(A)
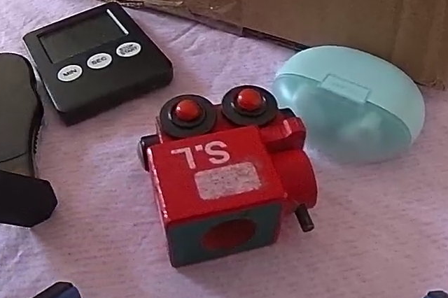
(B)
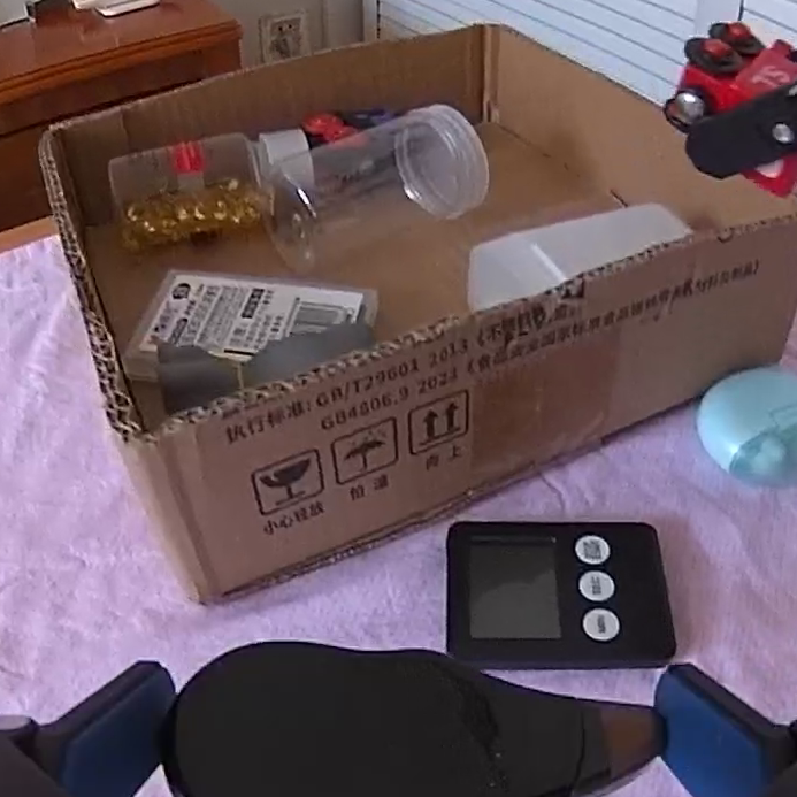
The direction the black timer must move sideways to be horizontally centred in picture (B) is left.
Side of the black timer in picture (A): left.
